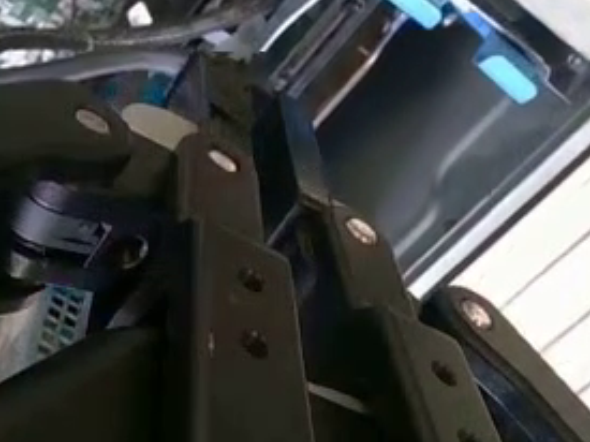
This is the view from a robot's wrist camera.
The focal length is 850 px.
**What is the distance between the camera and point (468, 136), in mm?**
256 mm

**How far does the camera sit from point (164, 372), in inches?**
3.2 in

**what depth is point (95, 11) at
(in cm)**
33.2 cm

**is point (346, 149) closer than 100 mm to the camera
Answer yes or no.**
No

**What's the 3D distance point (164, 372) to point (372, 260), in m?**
0.048 m

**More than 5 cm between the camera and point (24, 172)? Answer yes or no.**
Yes

